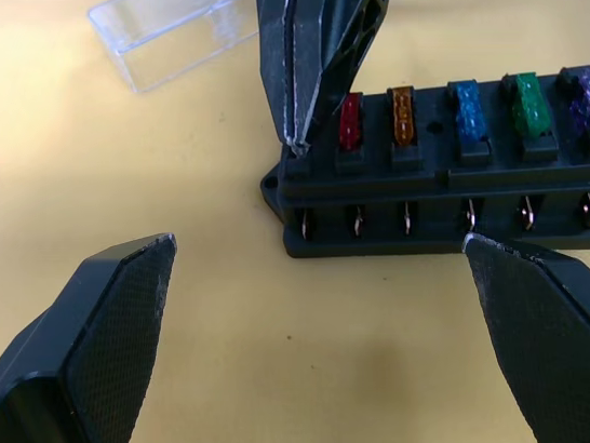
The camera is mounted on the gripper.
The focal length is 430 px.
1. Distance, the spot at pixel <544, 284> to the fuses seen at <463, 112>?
approximately 5.9 centimetres
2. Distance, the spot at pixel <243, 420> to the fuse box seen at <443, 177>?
approximately 8.4 centimetres
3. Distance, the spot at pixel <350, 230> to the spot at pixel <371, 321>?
approximately 2.7 centimetres
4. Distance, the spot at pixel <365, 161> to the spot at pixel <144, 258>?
approximately 6.3 centimetres
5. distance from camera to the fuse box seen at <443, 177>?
approximately 11.8 centimetres
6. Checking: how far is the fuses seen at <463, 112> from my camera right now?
approximately 11.6 centimetres
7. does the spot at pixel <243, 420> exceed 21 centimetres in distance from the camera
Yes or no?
no
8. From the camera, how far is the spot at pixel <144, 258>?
approximately 8.1 centimetres
